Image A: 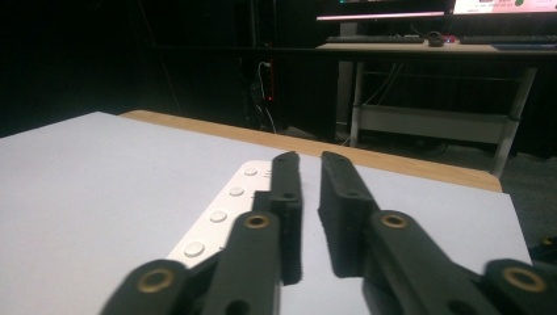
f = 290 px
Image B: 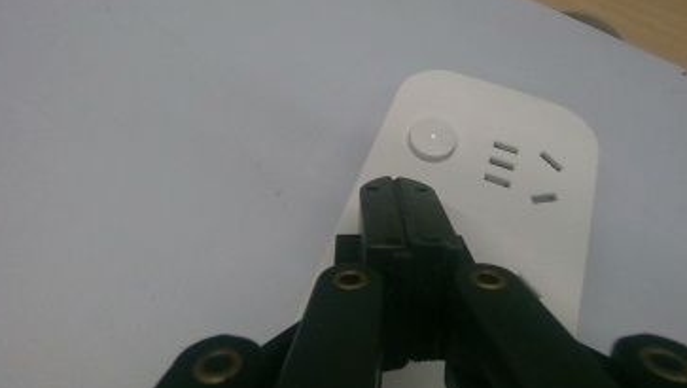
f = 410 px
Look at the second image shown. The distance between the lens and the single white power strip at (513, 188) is 12 cm.
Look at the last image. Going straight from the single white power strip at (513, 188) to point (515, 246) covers 2 cm.
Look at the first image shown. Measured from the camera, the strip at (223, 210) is 27 cm away.
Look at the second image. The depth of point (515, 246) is 12 cm.
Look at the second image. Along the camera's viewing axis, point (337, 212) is 15 cm out.
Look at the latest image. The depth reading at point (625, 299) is 14 cm.
